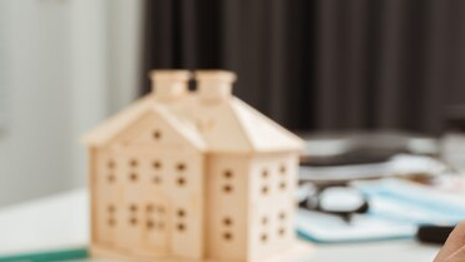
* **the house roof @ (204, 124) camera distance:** 0.768 metres.
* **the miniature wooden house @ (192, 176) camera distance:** 0.753 metres.
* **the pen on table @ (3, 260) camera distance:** 0.787 metres.
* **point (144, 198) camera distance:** 0.779 metres.
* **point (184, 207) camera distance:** 0.763 metres.
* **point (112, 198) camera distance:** 0.797 metres.
